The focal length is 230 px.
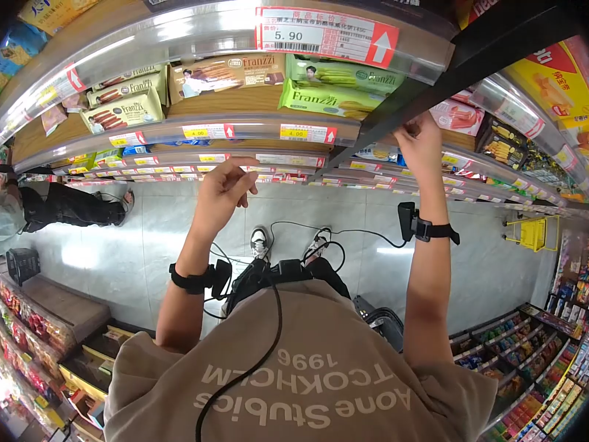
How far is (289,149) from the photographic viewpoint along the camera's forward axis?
584 mm

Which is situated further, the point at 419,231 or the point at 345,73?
the point at 419,231

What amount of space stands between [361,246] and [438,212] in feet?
3.867

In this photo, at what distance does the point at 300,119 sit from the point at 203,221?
22.3 cm

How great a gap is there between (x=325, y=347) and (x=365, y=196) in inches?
49.34

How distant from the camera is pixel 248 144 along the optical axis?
573 millimetres

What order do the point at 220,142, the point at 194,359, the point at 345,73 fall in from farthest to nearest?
the point at 220,142 > the point at 345,73 > the point at 194,359

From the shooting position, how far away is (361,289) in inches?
59.34

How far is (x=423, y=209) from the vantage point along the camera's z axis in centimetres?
33.0

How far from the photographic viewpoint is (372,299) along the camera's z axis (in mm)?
1548

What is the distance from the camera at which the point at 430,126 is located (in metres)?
0.273

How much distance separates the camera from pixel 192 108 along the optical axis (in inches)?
12.88

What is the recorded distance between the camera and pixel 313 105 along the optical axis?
12.14 inches

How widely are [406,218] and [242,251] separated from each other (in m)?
1.185

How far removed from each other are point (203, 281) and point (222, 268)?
0.044 m

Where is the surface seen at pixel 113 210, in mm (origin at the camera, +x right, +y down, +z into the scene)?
(-1223, -76, 1173)

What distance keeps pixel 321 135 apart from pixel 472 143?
1.127 ft

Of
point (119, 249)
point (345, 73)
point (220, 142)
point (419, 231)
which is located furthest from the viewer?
point (119, 249)

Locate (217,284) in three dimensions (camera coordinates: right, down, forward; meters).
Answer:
(-0.143, 0.118, 0.392)

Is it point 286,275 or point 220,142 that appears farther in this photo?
point 220,142

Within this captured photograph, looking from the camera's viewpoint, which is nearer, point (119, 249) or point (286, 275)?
point (286, 275)

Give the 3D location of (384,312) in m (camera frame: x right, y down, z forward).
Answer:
(0.487, 0.490, 1.080)

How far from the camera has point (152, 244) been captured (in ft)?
4.704
